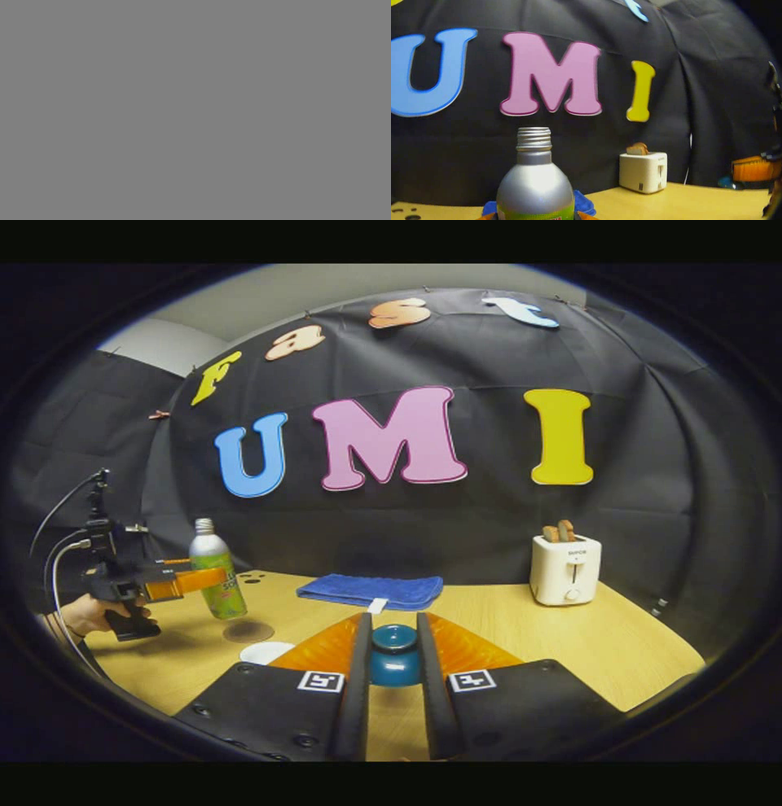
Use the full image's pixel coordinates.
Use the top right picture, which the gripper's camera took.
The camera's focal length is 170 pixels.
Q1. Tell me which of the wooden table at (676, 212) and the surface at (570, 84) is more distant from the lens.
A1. the surface at (570, 84)

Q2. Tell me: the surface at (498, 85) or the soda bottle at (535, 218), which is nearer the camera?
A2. the soda bottle at (535, 218)

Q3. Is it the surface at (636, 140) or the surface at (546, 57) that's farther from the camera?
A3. the surface at (636, 140)

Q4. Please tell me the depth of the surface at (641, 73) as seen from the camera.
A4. 67.7 cm

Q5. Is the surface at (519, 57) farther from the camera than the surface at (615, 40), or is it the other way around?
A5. the surface at (615, 40)

